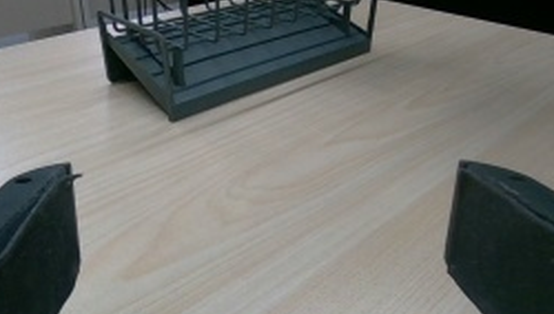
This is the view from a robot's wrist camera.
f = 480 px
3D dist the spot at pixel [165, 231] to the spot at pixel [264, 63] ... 19.6 cm
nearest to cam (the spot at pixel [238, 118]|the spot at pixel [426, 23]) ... the spot at pixel [238, 118]
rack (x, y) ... [244, 9]
